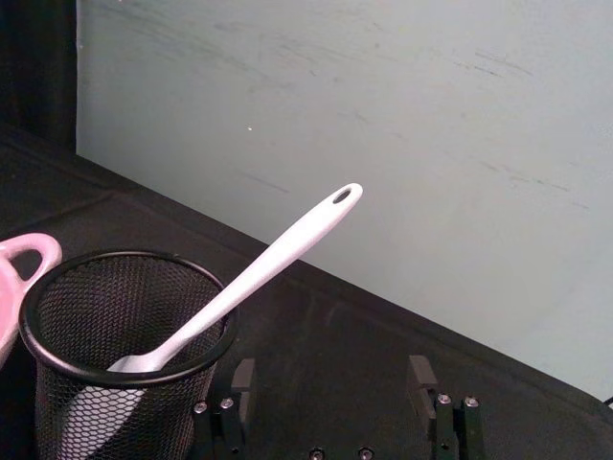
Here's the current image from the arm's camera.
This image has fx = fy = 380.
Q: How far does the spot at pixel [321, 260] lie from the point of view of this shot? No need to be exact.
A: approx. 79 cm
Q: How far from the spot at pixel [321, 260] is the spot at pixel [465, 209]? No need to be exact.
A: approx. 30 cm
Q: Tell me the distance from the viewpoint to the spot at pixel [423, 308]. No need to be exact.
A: approx. 75 cm
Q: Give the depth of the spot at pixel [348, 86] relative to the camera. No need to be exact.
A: approx. 65 cm
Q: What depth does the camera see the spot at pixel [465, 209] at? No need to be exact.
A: approx. 66 cm
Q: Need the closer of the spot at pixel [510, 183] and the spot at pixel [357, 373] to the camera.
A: the spot at pixel [357, 373]
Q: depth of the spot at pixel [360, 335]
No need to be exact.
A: approx. 36 cm
